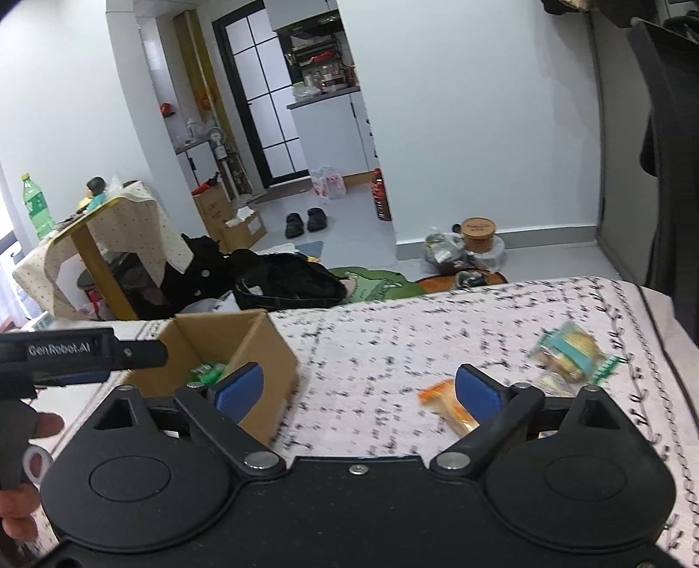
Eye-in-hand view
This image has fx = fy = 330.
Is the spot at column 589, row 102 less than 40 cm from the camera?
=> Nope.
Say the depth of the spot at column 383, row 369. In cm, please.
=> Approximately 33.0 cm.
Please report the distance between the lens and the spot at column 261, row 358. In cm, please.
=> Approximately 28.8 cm.
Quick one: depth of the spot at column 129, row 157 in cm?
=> Approximately 130.8 cm.
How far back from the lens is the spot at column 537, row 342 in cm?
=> Approximately 28.9 cm.
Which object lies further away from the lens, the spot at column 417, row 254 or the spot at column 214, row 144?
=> The spot at column 214, row 144.
